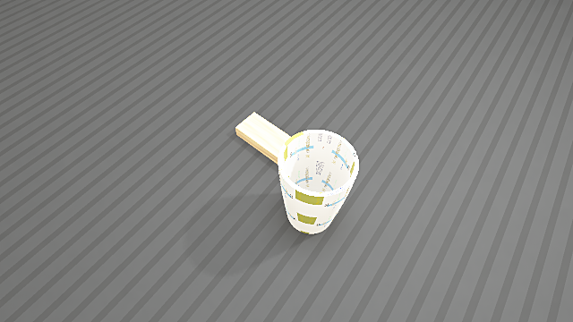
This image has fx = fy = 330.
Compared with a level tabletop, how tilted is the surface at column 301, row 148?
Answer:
87°
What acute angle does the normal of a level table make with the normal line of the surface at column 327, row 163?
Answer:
85°
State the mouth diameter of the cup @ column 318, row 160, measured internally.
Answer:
63 millimetres
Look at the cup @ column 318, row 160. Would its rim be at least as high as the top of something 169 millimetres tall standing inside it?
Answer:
no
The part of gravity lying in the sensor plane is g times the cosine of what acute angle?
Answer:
56°
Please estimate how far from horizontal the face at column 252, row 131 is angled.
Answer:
1°
